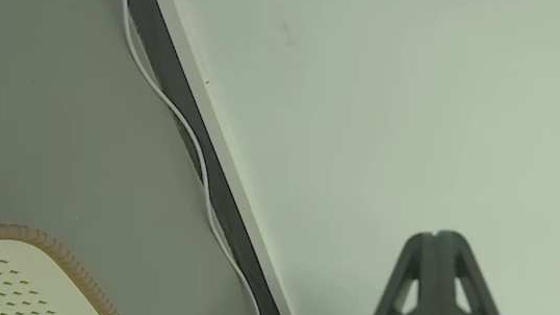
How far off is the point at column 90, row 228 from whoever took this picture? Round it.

I'd say 63 centimeters.

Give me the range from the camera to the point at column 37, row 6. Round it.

Roughly 61 centimeters from the viewpoint.

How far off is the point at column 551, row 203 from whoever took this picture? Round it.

I'd estimate 61 centimeters.

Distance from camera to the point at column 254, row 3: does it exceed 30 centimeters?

Yes.

